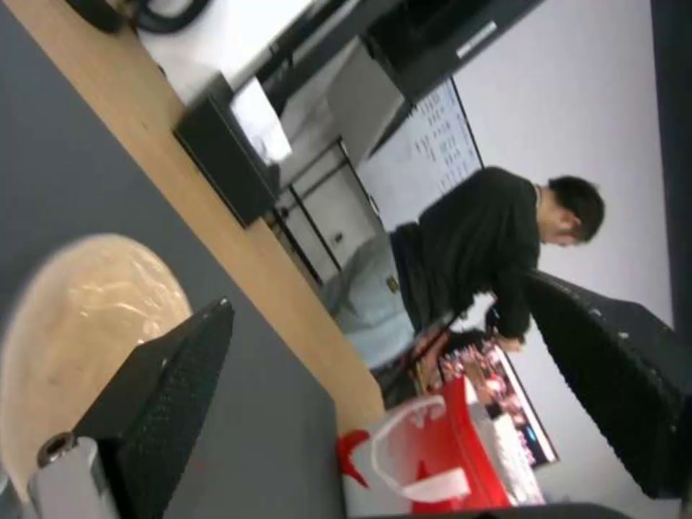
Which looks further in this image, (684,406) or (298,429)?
(298,429)

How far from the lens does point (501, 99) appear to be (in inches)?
108.21

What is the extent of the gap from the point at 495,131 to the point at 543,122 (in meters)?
0.393

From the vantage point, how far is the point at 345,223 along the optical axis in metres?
3.196

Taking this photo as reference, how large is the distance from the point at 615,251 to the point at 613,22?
1.435 metres

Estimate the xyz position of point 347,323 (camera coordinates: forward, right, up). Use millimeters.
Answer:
(1379, 12, -179)

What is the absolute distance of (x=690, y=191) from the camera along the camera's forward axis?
2878mm

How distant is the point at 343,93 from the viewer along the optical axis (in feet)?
6.122

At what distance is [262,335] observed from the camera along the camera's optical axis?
62.0 centimetres

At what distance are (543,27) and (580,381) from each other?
3.153 metres

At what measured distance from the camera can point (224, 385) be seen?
1.541 ft

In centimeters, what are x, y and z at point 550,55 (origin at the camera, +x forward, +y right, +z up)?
(264.3, 157.0, 118.7)

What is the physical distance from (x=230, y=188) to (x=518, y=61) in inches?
107.53

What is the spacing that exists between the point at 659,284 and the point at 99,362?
422.1 centimetres

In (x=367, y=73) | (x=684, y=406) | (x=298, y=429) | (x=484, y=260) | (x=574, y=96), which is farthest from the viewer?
(x=574, y=96)

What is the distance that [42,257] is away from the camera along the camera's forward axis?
316 millimetres

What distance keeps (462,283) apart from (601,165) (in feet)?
7.859

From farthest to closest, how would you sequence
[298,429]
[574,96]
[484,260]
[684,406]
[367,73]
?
[574,96] → [367,73] → [484,260] → [298,429] → [684,406]

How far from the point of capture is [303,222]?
316.6cm

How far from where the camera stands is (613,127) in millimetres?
2773

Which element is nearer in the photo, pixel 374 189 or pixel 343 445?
pixel 343 445

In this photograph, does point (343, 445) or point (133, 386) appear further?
point (343, 445)

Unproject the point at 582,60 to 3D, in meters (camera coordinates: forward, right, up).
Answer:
(2.643, 1.814, 1.160)
